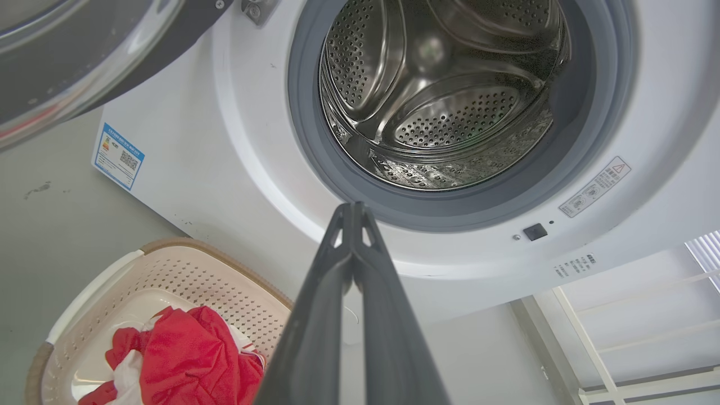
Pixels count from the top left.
How far does the clothes seen at (180, 360) lie from the point of view of this shot? Roughly is fine. Answer: about 35cm
How far does the spot at pixel (499, 39) lie from the point of view of this shot? Roughly is fine. Answer: about 57cm
How far does the basket seen at (185, 269) lie from the point of view of this shot? Roughly is fine. Answer: about 41cm
How far does the spot at pixel (109, 239) lie from the point of view of this shot? Roughly is fine. Answer: about 43cm
How far does the spot at pixel (305, 106) lie from the point of view of this shot? Roughly is fine. Answer: about 33cm
How far does the spot at pixel (624, 125) lie from the point of view of this shot? Roughly is fine. Answer: about 27cm
Estimate the real-world distance between the basket seen at (185, 269) and the clothes seen at (180, 360). Roughly is fine. Answer: about 12cm
